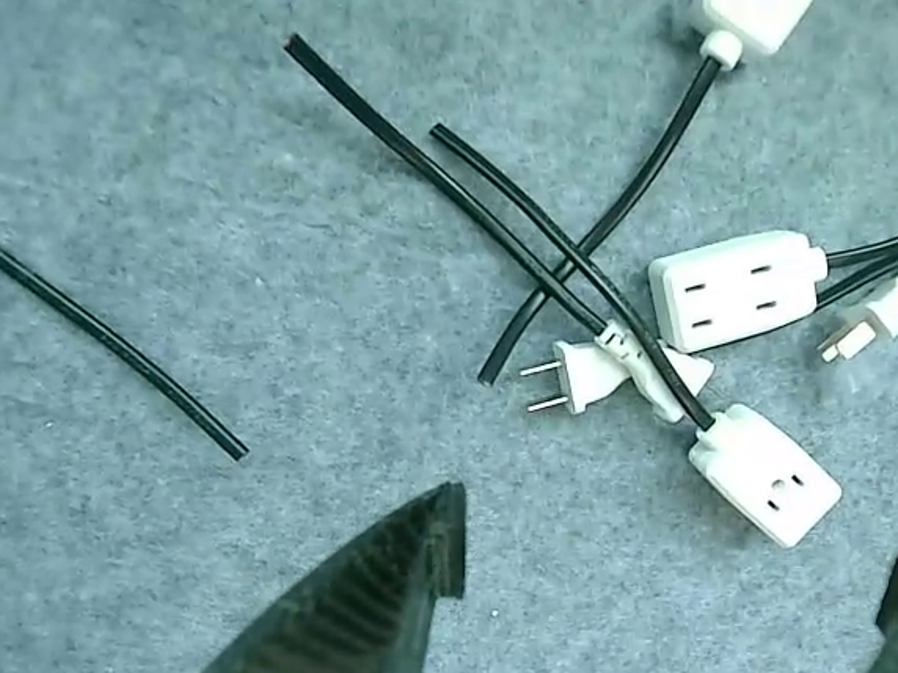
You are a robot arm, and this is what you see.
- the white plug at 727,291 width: 3.1 centimeters
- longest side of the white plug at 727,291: 5.6 centimeters
